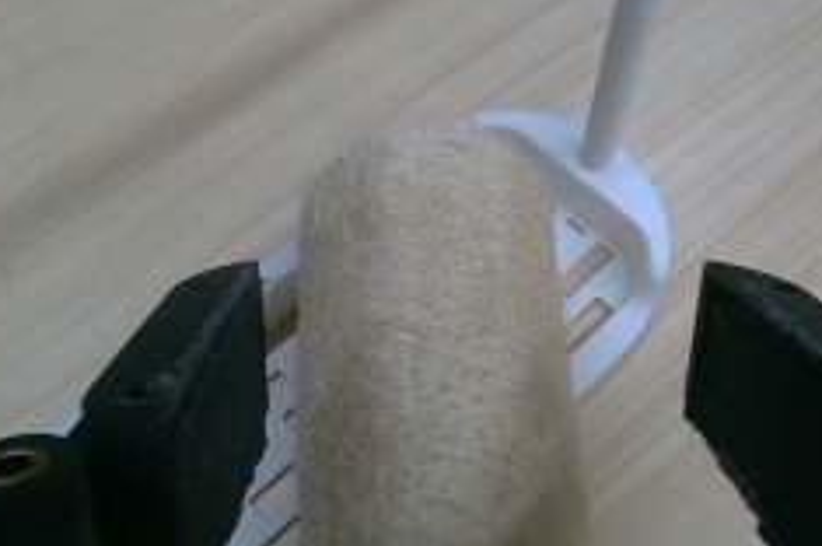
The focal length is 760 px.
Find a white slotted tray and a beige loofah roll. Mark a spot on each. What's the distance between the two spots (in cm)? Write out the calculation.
White slotted tray: at (610, 225), depth ≈ 17.0 cm
Beige loofah roll: at (442, 488), depth ≈ 10.6 cm
Gap in the image plane ≈ 5.7 cm
Depth gap = 17.0 - 10.6 = 6.4 cm
Total distance = sqrt(gap in the image plane^2 + depth gap^2) = sqrt(5.7^2 + 6.4^2) = 8.6 cm
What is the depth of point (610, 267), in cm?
17.3
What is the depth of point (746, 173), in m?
0.187
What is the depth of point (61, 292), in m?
0.177
